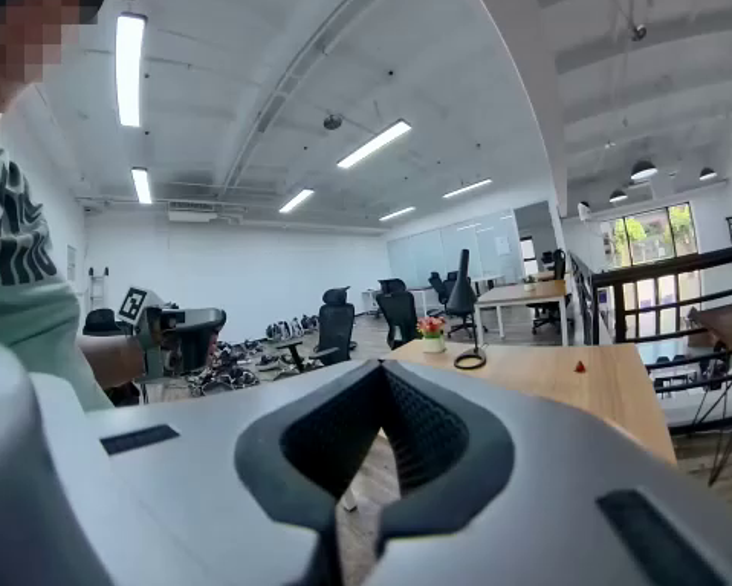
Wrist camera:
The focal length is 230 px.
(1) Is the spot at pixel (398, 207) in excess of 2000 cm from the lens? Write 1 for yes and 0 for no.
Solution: 0
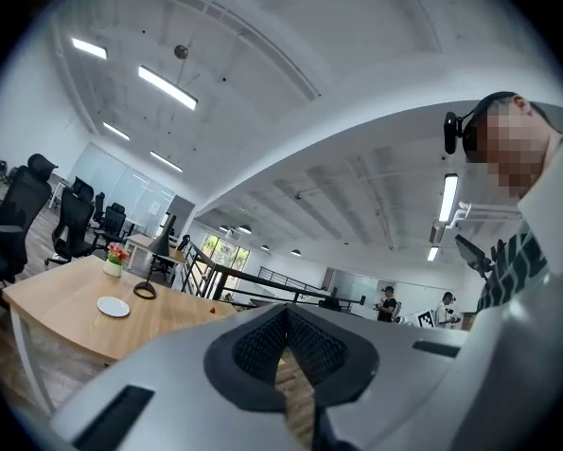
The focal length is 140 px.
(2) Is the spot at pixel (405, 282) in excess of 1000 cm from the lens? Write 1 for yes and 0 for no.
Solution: 0
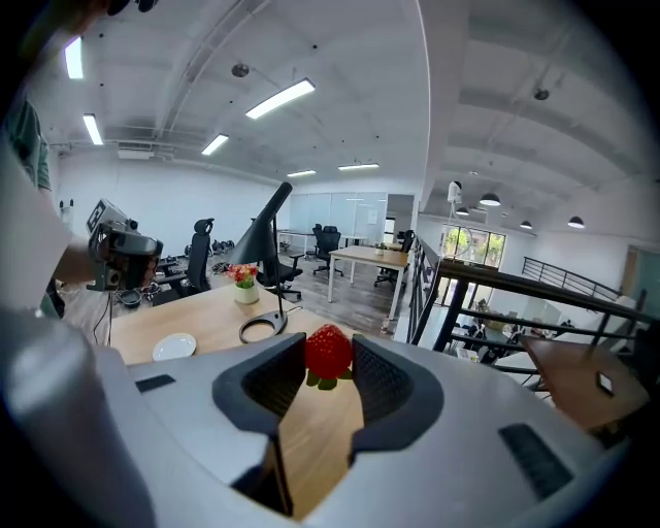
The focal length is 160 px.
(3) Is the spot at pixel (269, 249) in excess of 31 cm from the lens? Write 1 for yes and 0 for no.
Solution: 1
